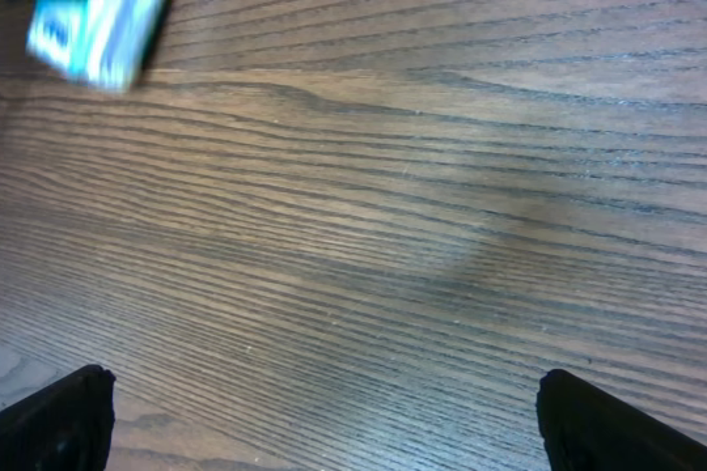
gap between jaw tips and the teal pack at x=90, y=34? 0.185 meters
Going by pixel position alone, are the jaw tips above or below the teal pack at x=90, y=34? below
